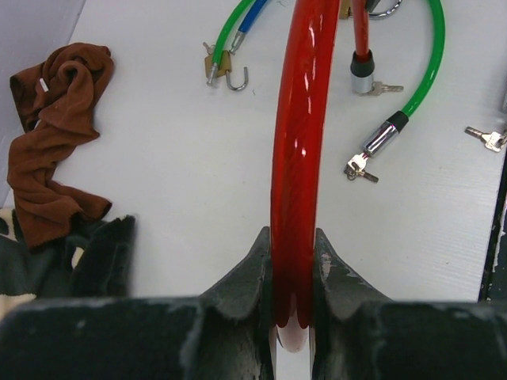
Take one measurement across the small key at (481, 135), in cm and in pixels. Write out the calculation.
Physical span ≈ 3.9 cm
Endpoints: (466, 129), (502, 144)
Span in pixels = sqrt((502 - 466)^2 + (144 - 129)^2) = 39 px
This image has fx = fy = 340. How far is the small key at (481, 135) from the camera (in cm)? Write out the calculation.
Depth = focal length * physical span / span in pixels = 340 * 3.9 / 39 = 34.0 cm
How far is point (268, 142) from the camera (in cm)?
43.4
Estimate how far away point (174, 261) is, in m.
0.436
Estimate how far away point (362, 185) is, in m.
0.386
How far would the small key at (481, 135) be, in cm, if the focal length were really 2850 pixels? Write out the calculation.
Depth = focal length * physical span / span in pixels = 2850 * 3.9 / 39 = 285.0 cm
